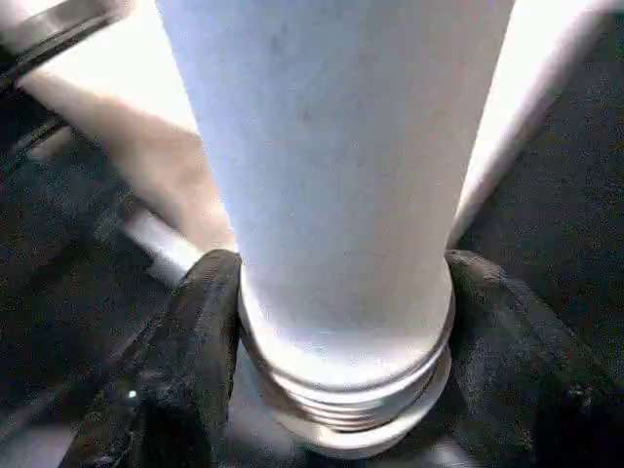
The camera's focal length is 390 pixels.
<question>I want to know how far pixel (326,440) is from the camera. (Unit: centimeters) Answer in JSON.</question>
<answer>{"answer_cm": 9.3}</answer>
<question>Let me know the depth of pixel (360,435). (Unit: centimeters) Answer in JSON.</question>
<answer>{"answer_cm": 9.2}</answer>
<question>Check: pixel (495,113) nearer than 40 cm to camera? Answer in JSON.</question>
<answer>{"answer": true}</answer>
